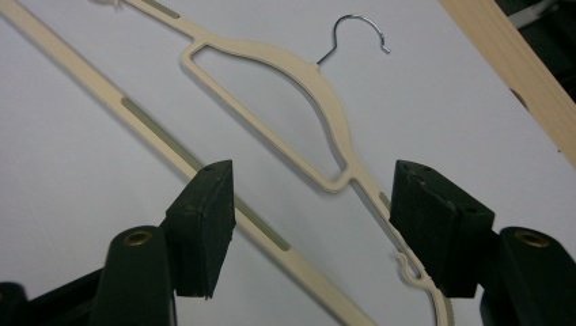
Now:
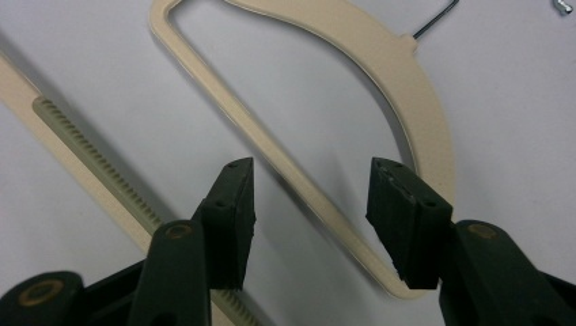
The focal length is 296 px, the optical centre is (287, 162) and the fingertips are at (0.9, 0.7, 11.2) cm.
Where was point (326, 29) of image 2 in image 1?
[272, 60]
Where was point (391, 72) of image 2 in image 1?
[309, 80]
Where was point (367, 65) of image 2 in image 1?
[298, 78]
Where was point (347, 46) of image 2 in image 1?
[285, 70]
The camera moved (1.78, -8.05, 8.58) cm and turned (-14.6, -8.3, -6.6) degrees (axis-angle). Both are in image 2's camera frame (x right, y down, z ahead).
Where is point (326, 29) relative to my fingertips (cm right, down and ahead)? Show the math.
Same point in image 1: (272, 60)
Lens distortion: small
With the camera's turn undone = (272, 60) rotated by (14.6, 8.3, 6.6) degrees = (334, -34)
Shift in y = -34 - 29 = -63 px
Pixels from centre = -34 - 162 = -196 px
Depth = (focal length * move down - pixels from centre * move ahead) / shift = (296 * (-8.05) - (-196) * 8.58) / (-63) = (-2382.8 - (-1681.68)) / (-63) = -701.12 / (-63) = 11.1 cm
Right of the camera = (x - centre x) * depth / focal length = (326 - 287) * 11.1 / 296 = 1.5 cm
Down from the camera = (y - centre y) * depth / focal length = (29 - 162) * 11.1 / 296 = -5.0 cm
From the fingertips = (right, down, depth) - fingertips = (1.5, -5.0, 11.1) - (0.9, 0.7, 11.2) = (0.6, -5.7, -0.1) cm
Between the fingers? no
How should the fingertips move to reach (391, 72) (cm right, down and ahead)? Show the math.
Same point in image 1: (309, 80)
Lens distortion: small
With the camera's turn undone = (309, 80) rotated by (14.6, 8.3, 6.6) degrees = (374, -7)
Shift in y = -7 - 72 = -79 px
Pixels from centre = -7 - 162 = -169 px
Depth = (focal length * move down - pixels from centre * move ahead) / shift = (296 * (-8.05) - (-169) * 8.58) / (-79) = (-2382.8 - (-1450.02)) / (-79) = -932.78 / (-79) = 11.8 cm
Right of the camera = (x - centre x) * depth / focal length = (391 - 287) * 11.8 / 296 = 4.1 cm
Down from the camera = (y - centre y) * depth / focal length = (72 - 162) * 11.8 / 296 = -3.6 cm
From the fingertips = (right, down, depth) - fingertips = (4.1, -3.6, 11.8) - (0.9, 0.7, 11.2) = (3.2, -4.3, 0.6) cm
Between the fingers? no
